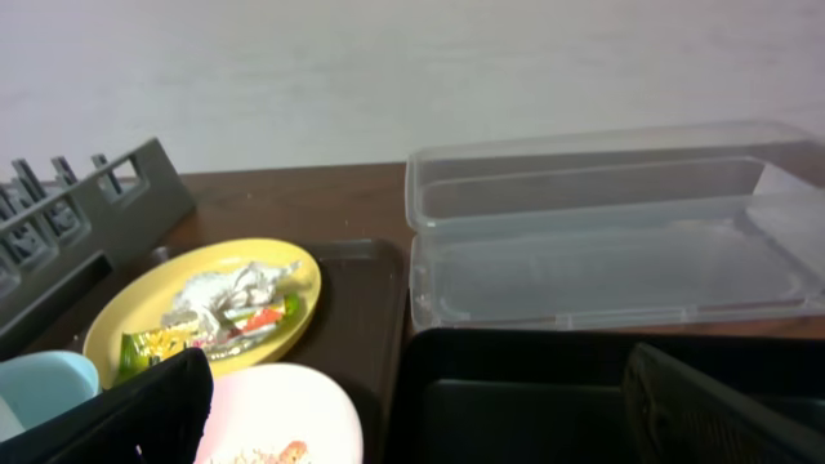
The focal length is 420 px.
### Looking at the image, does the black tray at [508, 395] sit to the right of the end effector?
yes

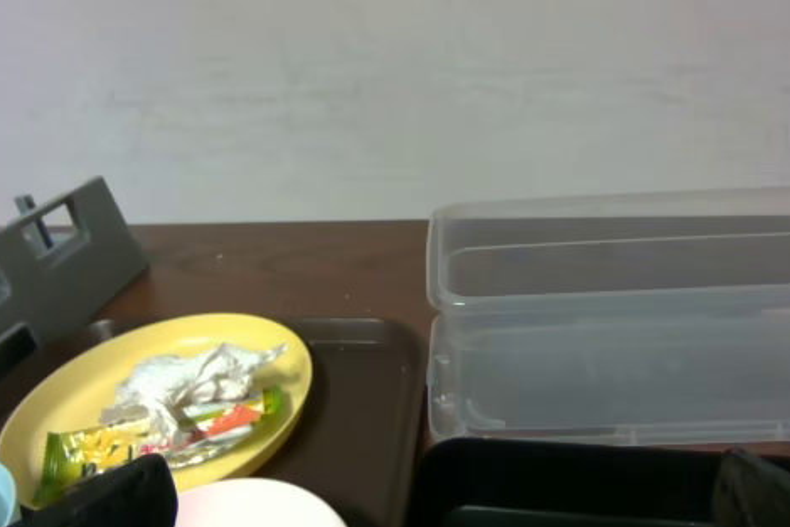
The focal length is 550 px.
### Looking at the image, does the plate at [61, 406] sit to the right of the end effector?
no

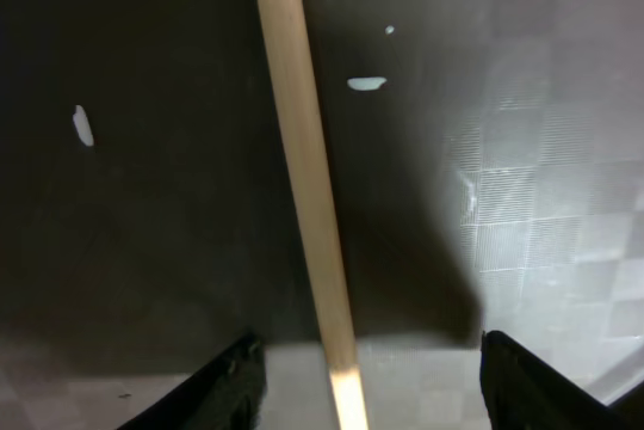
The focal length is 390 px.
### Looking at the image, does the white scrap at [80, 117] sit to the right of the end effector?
no

